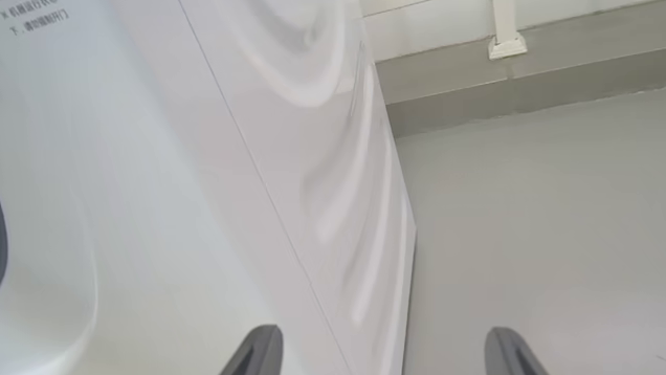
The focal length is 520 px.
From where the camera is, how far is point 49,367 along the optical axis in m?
0.404

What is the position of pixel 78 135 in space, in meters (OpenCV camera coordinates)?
(-0.121, -0.023, 0.265)

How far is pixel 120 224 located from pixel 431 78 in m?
0.954

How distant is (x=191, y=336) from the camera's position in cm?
33.5

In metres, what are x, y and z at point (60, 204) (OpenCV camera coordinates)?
(-0.156, 0.011, 0.310)

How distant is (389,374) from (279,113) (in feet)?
1.016

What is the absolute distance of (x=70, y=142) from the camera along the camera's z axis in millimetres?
269

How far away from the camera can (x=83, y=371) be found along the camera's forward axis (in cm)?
37.9

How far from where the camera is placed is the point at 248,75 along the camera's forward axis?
0.336 meters

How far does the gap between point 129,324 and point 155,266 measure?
0.062 metres

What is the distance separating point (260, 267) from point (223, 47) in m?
0.123

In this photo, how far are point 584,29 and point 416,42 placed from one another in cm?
35.7

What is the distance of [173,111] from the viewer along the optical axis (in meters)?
0.257

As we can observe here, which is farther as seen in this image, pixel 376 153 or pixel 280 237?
pixel 376 153

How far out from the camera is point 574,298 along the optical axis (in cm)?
61.4

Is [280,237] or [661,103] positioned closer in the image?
[280,237]

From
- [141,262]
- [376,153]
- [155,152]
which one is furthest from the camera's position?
[376,153]

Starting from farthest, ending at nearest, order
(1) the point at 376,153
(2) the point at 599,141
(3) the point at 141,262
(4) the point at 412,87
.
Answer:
(4) the point at 412,87
(2) the point at 599,141
(1) the point at 376,153
(3) the point at 141,262

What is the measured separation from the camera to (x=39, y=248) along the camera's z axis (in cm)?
34.2

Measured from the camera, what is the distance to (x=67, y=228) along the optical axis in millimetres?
321

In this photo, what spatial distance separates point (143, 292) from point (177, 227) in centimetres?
6.3

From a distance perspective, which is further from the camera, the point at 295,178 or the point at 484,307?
the point at 484,307

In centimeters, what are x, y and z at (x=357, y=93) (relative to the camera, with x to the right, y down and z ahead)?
(2.7, -9.8, 58.8)
